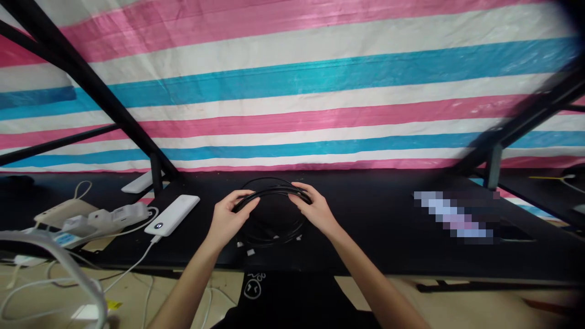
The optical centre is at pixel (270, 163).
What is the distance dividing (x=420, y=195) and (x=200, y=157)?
74.7 cm

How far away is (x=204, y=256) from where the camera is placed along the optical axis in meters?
0.209

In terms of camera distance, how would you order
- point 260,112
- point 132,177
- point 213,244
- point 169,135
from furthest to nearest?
point 132,177
point 169,135
point 260,112
point 213,244

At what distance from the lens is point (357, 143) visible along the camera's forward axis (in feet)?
1.566

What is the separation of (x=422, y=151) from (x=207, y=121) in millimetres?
751

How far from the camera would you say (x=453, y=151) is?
50.5 cm

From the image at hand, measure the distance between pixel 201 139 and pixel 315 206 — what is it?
44.0 centimetres

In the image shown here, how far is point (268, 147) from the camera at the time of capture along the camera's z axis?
0.488m

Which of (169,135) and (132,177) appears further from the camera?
(132,177)

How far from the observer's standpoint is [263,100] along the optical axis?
367 mm

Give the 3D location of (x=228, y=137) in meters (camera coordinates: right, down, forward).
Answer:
(-0.139, -0.116, 0.472)

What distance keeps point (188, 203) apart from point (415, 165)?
83.1 centimetres

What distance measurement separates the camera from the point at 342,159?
1.766ft

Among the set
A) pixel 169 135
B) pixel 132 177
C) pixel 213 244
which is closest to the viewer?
pixel 213 244

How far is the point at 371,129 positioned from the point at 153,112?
65.1 cm

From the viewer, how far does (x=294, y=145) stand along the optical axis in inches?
19.01

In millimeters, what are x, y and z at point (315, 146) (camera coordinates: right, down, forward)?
(151, -81, 486)

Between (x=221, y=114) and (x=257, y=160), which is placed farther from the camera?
(x=257, y=160)

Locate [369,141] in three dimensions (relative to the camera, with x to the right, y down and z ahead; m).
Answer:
(0.328, -0.099, 0.477)

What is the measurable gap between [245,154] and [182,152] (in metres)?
0.241

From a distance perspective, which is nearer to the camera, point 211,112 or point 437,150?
point 211,112

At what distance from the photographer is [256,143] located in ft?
1.565

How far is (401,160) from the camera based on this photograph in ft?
1.809
